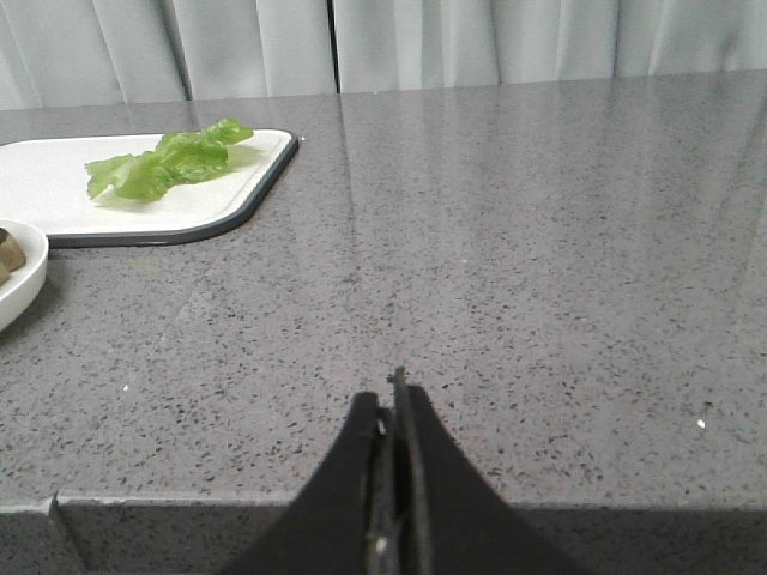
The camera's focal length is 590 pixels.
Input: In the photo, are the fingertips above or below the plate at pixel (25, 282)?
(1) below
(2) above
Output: 1
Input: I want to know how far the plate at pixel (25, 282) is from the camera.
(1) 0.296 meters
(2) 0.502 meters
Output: 1
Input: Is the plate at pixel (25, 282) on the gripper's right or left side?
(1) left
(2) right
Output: 1
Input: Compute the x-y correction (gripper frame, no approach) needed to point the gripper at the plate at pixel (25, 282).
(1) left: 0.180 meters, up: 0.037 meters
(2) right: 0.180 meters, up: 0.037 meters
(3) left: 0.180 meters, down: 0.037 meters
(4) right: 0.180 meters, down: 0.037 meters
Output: 3
